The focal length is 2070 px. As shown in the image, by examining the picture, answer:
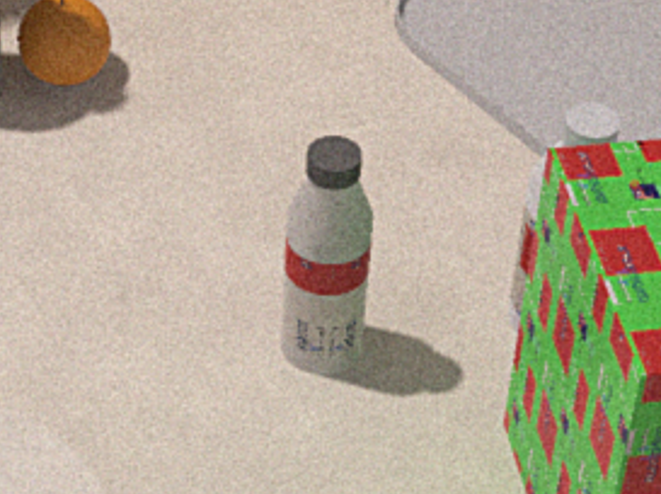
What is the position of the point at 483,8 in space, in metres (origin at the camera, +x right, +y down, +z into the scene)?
(0.107, -0.168, 1.459)

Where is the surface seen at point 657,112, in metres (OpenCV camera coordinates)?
(0.216, -0.089, 1.384)

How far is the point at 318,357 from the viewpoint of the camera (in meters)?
1.19

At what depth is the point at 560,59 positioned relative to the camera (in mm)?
1421

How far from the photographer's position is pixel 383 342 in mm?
1218

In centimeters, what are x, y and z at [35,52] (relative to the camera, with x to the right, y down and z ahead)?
(-19.3, -12.8, 134.4)

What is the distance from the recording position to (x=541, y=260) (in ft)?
3.50

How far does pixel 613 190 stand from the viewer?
1.01 m

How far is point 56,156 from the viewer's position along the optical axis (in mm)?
1325

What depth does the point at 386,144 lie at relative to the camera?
1351 millimetres

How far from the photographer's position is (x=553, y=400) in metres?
1.07

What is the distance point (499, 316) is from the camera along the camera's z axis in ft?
4.07
